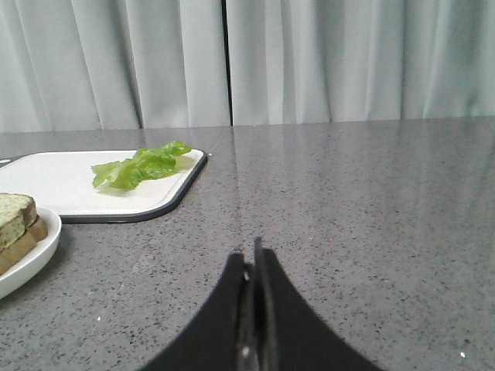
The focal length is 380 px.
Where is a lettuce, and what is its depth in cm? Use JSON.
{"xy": [148, 164], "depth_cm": 50.9}
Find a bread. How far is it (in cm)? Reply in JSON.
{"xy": [23, 228], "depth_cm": 33.6}
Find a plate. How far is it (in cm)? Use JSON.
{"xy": [39, 256], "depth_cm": 30.0}
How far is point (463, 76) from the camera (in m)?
0.713
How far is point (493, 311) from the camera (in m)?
0.245
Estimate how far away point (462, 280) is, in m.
0.274
